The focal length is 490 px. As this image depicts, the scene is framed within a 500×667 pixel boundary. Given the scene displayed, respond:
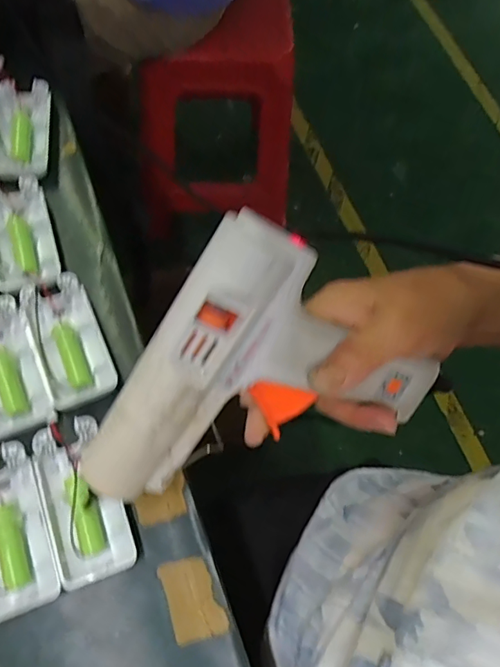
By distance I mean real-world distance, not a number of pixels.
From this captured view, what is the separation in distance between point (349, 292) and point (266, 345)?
0.06m

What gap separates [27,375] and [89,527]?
4.38 inches

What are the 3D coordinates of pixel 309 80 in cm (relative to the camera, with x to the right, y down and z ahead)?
(17.4, -73.7, 147.7)

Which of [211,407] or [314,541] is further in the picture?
[314,541]

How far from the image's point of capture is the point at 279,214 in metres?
1.13

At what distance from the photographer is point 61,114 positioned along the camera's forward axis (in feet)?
1.39

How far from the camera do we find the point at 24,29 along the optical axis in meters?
0.41

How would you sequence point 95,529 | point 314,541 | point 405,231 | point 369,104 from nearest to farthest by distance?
point 95,529
point 314,541
point 405,231
point 369,104

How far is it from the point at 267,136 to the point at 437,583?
90.6 cm

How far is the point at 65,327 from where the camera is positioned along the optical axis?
349mm

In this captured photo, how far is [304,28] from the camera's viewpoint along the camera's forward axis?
1.48m

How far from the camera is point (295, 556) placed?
37.8cm

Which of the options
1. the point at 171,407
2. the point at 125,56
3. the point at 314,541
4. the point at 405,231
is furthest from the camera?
the point at 405,231

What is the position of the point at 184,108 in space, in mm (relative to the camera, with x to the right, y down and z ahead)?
(-146, -497, 1113)

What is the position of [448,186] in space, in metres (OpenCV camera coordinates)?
(0.517, -0.383, 1.316)

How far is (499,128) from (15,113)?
133.1 cm

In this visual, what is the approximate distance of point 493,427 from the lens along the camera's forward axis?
1.14 m

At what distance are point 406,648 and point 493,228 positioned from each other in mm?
1338

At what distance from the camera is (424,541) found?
27.2cm

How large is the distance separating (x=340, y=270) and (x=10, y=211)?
3.126ft

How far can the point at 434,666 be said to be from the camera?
186mm

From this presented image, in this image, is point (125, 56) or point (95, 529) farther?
point (125, 56)
